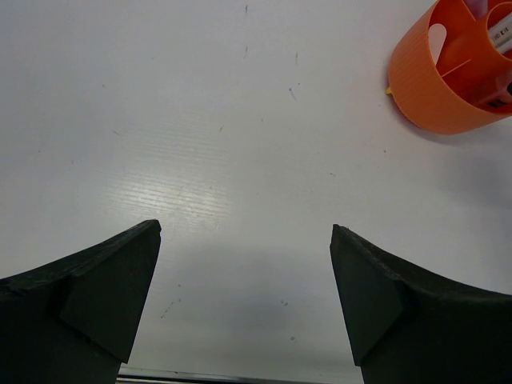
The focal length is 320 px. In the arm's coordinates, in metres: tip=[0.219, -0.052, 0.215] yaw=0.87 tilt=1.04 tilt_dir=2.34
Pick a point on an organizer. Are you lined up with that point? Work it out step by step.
Organizer: at (427, 91)
Spot straight below the gripper: (220, 237)
Offset right in the picture ~ 0.211 m
Offset up in the picture ~ 0.155 m
Picture right, in the arm's axes = (cos(yaw), sin(yaw)) = (cos(0.87), sin(0.87)) = (0.645, 0.764)
Picture up, in the arm's axes = (-sin(yaw), cos(yaw)) = (-0.764, 0.645)
Move = offset right * picture right + offset up * picture up = 0.211 * (0.645, 0.764) + 0.155 * (-0.764, 0.645) = (0.018, 0.261) m
Target = tip + move = (0.219, -0.052) + (0.018, 0.261) = (0.237, 0.209) m
Length of the move = sqrt(0.018**2 + 0.261**2) = 0.262 m
Lined up (within 0.02 m)? 0.262 >= 0.02, so no
